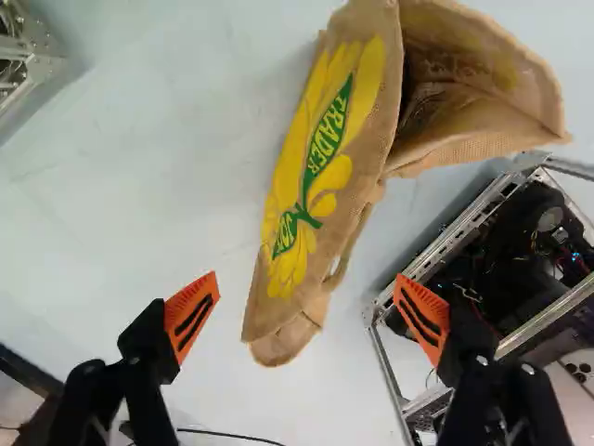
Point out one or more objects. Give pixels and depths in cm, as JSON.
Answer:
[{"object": "bag", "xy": [339, 153], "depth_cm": 23.9}]

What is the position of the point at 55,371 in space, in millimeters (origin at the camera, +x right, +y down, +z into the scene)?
(-980, 545, 828)

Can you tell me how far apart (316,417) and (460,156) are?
133.1 cm

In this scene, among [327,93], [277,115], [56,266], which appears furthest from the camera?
[56,266]

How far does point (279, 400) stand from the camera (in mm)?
1003

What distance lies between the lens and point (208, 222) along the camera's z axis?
56.0 centimetres

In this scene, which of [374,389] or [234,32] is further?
[374,389]

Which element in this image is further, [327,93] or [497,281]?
[497,281]

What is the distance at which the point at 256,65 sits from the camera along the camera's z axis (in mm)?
408

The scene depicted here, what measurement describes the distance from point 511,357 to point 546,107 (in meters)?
0.357

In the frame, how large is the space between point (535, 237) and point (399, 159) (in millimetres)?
438

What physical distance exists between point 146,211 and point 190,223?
0.340ft

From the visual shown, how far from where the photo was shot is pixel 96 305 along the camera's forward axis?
0.674 metres

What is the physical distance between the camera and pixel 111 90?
16.22 inches

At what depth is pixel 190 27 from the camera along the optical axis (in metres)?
0.376

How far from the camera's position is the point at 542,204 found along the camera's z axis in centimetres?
42.8

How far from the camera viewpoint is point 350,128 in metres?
0.220

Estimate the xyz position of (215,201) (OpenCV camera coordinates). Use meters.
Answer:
(-0.214, -0.075, 0.533)
